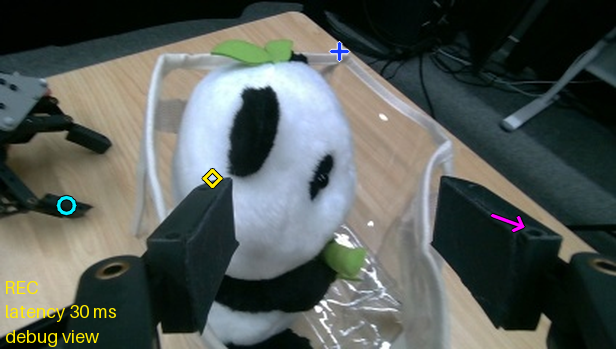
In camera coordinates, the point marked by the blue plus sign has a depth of 560 millimeters.
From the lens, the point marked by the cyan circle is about 294 millimeters away.
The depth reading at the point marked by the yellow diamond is 140 millimeters.
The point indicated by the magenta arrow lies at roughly 69 millimeters from the camera.
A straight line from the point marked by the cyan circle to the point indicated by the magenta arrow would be 354 millimeters long.
